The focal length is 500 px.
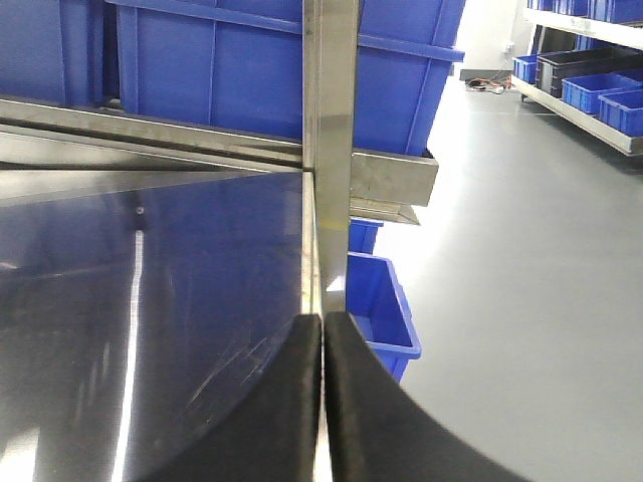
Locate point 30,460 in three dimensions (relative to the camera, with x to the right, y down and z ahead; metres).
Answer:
(-0.143, 0.116, 0.246)

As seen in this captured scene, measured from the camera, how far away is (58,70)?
685mm

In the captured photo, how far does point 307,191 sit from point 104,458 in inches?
15.29

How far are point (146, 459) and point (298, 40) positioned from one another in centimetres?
55.9

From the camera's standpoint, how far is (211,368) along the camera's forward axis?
0.313 m

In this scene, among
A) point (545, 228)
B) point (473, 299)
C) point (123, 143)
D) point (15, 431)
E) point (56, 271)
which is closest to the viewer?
point (15, 431)

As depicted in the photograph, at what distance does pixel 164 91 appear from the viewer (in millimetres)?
704

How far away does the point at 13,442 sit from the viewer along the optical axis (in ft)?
0.841

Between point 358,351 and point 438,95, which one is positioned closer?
point 358,351

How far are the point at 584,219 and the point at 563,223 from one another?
130 mm

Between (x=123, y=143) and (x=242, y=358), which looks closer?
(x=242, y=358)

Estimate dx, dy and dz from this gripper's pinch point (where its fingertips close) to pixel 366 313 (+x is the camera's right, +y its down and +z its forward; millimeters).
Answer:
(120, 208, 1217)

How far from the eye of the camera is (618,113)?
2917 millimetres

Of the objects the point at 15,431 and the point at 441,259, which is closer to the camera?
the point at 15,431

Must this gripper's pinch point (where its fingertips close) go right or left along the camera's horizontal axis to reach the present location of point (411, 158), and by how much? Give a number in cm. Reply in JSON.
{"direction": "right", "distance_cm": 13.1}

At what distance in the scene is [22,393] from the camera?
0.939 ft

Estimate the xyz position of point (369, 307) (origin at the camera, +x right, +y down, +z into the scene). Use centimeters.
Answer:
(12.5, 21.7, 130.4)

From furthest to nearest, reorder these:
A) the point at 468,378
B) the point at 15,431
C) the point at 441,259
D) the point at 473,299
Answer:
the point at 441,259
the point at 473,299
the point at 468,378
the point at 15,431

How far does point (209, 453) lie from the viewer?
65mm

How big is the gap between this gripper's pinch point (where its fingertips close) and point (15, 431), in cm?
22.8

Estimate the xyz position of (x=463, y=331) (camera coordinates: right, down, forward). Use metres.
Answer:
(0.436, 0.327, 1.532)

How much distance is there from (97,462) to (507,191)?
252.5 cm

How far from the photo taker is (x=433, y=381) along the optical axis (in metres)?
1.348

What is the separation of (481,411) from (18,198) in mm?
1137

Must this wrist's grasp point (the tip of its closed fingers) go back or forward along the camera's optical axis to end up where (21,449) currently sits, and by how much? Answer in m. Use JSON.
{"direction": "forward", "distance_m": 0.131}

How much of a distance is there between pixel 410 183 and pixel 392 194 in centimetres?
3.1

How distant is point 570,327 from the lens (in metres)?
1.567
